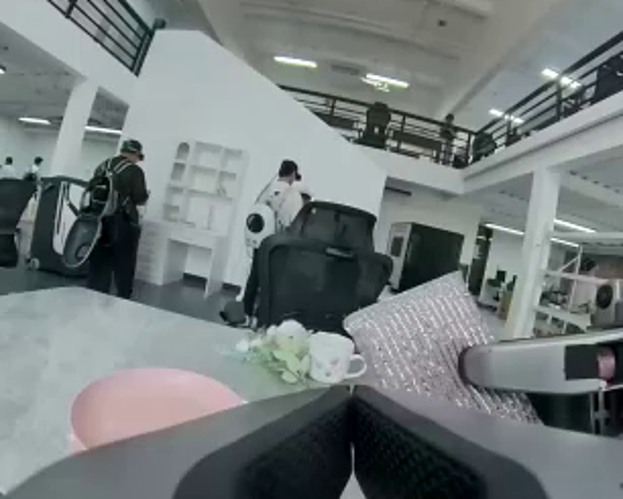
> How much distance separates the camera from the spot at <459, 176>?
498.7 cm
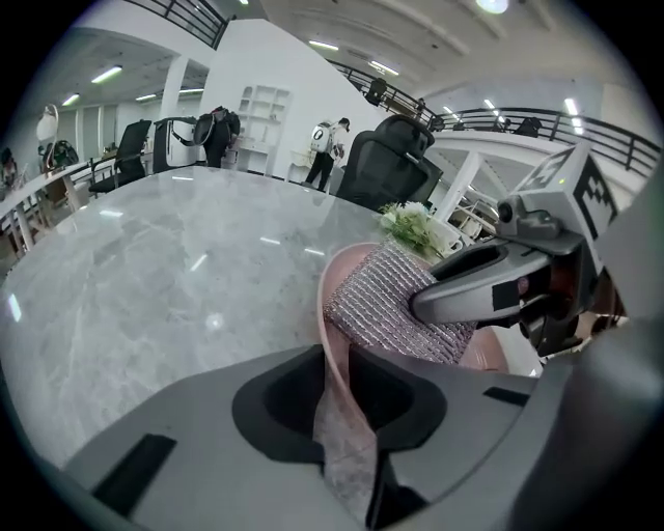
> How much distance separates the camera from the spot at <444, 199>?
281.2 cm
